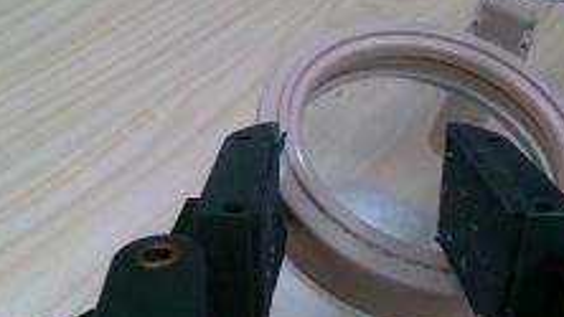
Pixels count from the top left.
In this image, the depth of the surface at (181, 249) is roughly 7.4 cm.
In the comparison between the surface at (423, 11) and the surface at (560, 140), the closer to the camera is the surface at (560, 140).
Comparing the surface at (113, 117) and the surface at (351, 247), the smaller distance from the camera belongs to the surface at (351, 247).
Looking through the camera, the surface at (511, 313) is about 7.4 cm away.
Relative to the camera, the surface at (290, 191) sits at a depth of 10.2 cm.
